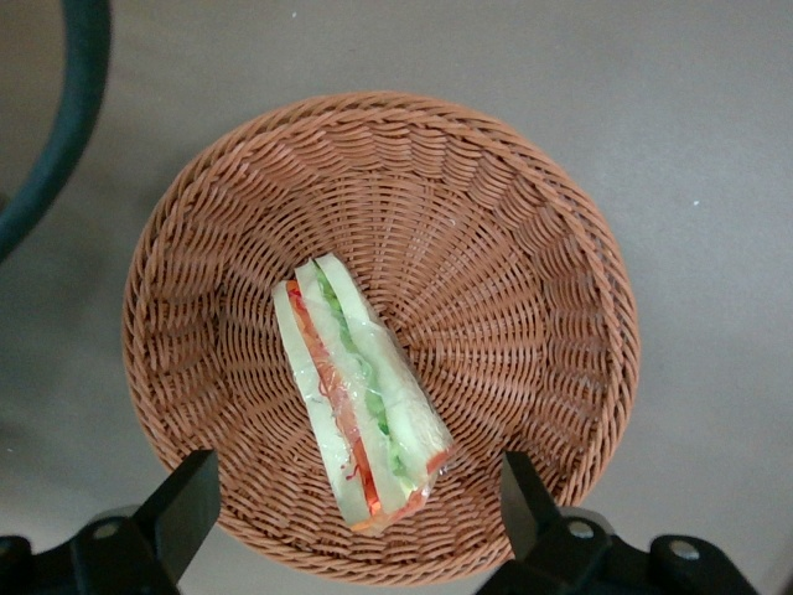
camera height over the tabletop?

30.9 cm

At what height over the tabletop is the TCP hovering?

16.3 cm

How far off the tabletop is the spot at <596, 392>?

5.1 cm

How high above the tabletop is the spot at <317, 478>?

1.5 cm

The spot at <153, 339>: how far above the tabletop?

4.6 cm

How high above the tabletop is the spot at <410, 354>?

1.7 cm

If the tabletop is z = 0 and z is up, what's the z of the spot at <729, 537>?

0.0 cm

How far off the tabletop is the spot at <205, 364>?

2.0 cm

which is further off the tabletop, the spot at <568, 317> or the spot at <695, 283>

the spot at <568, 317>

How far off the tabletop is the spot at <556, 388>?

2.5 cm

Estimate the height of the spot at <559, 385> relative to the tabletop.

2.6 cm

